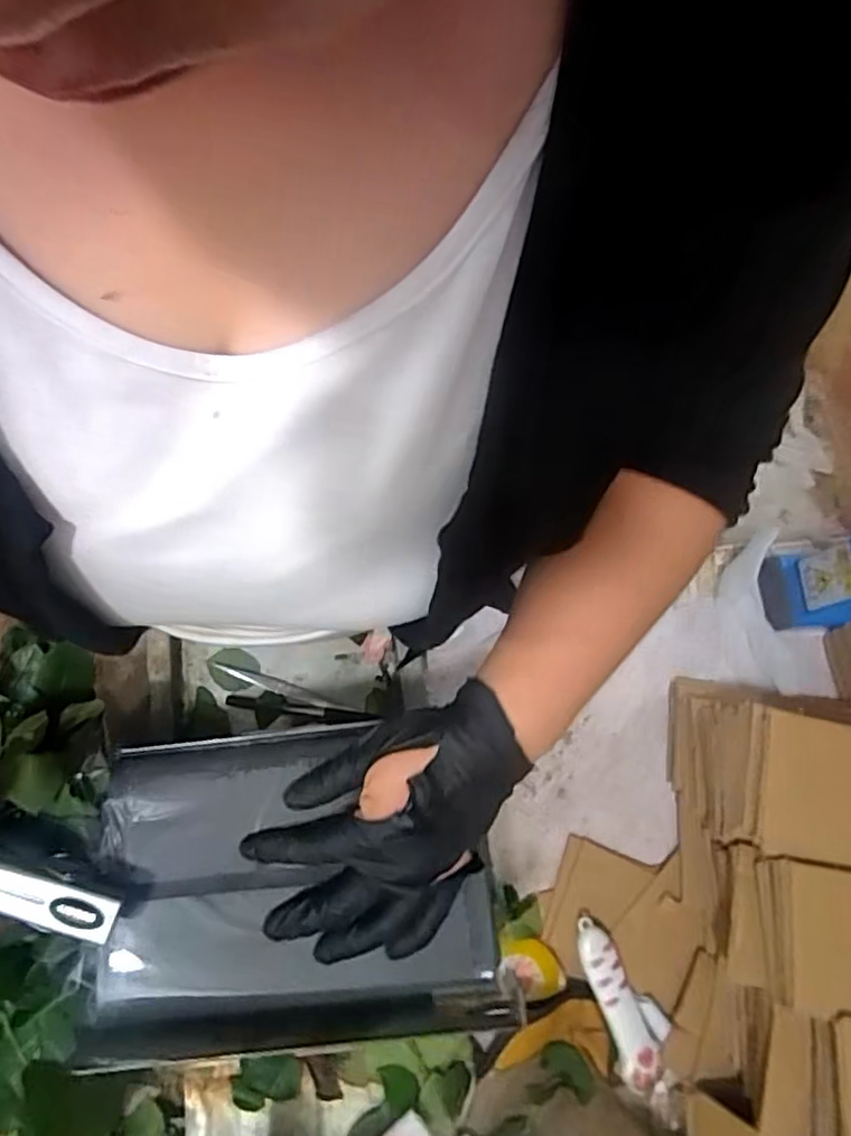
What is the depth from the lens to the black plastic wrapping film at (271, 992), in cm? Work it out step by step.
Edge pixels: (85, 1003), (522, 1003)
Actual size across the view ≈ 24.1 cm
Size in the image = 522 − 85 = 437 px
Focal length ≈ 660 px
Depth = focal length × actual size ÷ size in the image = 660 × 24.1 ÷ 437 = 36.4 cm
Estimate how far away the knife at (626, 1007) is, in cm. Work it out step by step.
Edge pixels: (587, 914), (649, 1096)
Actual size across the view ≈ 13.6 cm
Size in the image = √((649 − 587)² + (1096 − 914)²) = 192 px
Depth = focal length × actual size ÷ size in the image = 660 × 13.6 ÷ 192 = 46.8 cm
